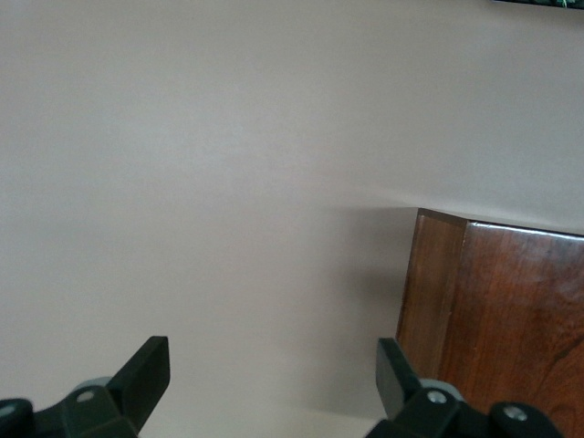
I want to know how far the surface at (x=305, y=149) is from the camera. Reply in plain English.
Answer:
The surface at (x=305, y=149) is at a depth of 62.0 centimetres.
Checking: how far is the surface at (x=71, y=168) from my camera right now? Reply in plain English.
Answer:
The z-distance from the camera to the surface at (x=71, y=168) is 65.7 centimetres.
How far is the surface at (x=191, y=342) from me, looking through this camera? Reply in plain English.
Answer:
The photo places the surface at (x=191, y=342) at a depth of 67.5 centimetres.
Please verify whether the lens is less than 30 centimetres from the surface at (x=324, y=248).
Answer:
no
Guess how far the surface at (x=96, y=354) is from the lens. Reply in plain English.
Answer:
From the lens, the surface at (x=96, y=354) is about 69.3 centimetres away.
